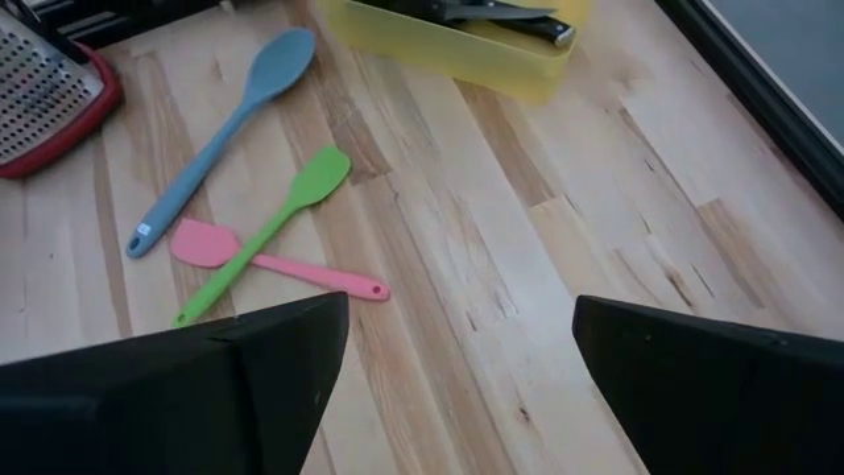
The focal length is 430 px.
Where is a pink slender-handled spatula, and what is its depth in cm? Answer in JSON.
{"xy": [206, 244], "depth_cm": 38.1}
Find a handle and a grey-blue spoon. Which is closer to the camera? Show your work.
Handle: pixel (165, 210), depth ≈ 38.8 cm
Grey-blue spoon: pixel (282, 60), depth ≈ 42.9 cm
Compare the depths: 38.8 < 42.9
Closer: handle
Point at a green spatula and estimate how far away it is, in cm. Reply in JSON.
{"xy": [318, 180], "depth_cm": 39.4}
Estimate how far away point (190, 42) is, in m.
0.47
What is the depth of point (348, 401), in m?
0.33
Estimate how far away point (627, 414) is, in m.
0.09
